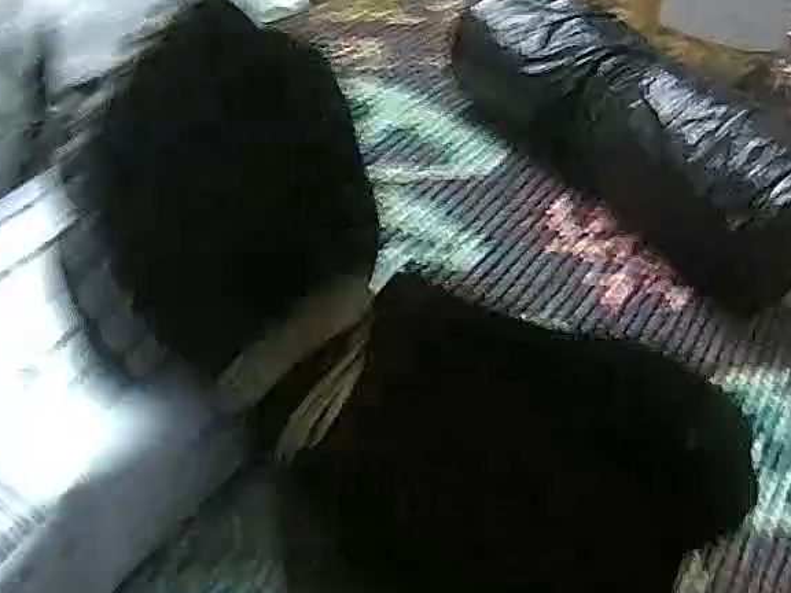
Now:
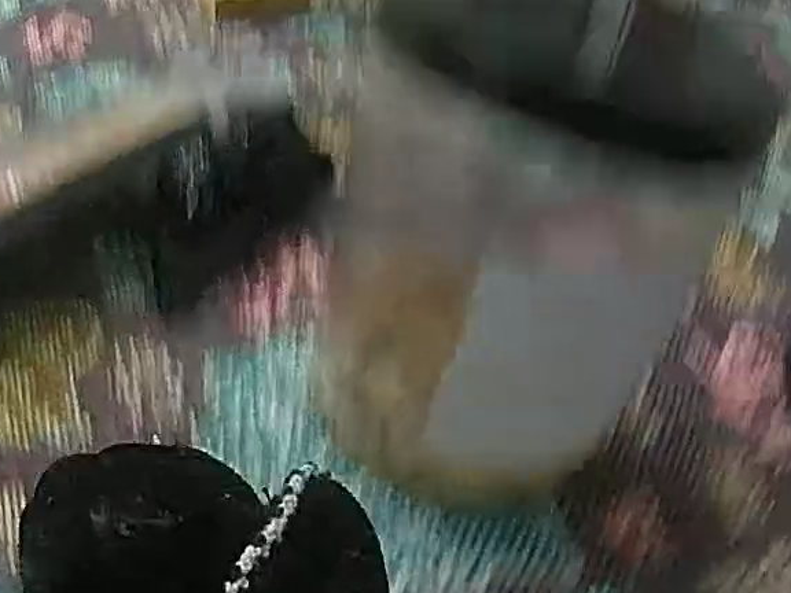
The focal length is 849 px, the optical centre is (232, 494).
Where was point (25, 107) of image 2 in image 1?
out of view
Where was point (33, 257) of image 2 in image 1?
out of view
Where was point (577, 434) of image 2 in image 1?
[761, 16]
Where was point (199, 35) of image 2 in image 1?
out of view
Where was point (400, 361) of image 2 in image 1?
out of view
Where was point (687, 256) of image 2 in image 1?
out of view
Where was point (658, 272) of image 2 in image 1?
out of view
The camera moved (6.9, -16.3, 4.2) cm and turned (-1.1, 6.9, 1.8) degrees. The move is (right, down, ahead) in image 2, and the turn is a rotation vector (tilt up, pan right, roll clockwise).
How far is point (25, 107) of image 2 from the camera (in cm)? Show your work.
Same point in image 1: out of view, so can't triangulate
Depth by eye ≈ 32.4 cm
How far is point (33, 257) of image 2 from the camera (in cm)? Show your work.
Same point in image 1: out of view, so can't triangulate
Depth by eye ≈ 26.9 cm
